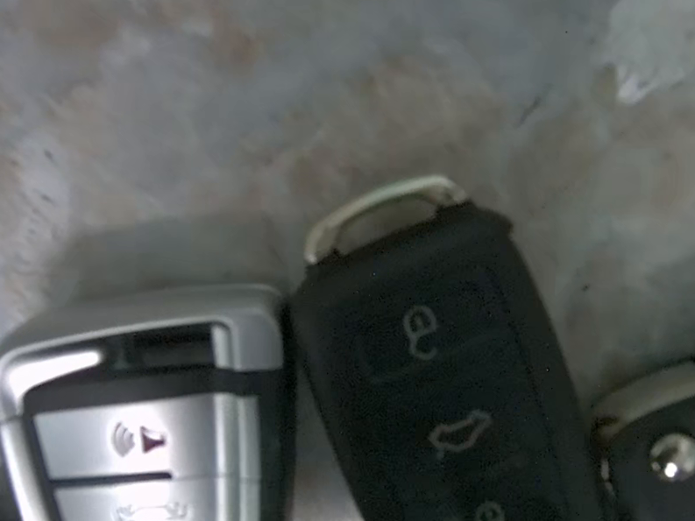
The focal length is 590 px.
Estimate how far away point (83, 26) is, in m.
0.075
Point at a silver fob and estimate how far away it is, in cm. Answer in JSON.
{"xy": [144, 388], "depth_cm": 8.0}
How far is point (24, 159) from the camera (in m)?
0.080
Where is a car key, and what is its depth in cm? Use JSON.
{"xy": [436, 369], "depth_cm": 7.7}
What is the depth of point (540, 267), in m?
0.088
